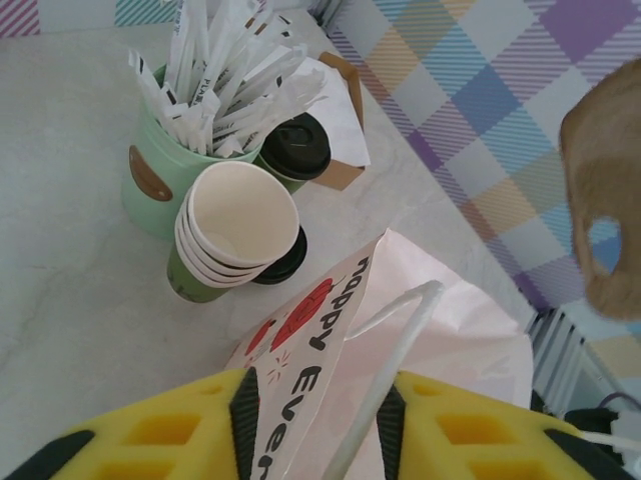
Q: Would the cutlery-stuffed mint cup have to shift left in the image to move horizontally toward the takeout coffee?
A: no
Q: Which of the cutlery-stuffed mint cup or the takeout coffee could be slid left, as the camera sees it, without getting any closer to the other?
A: the cutlery-stuffed mint cup
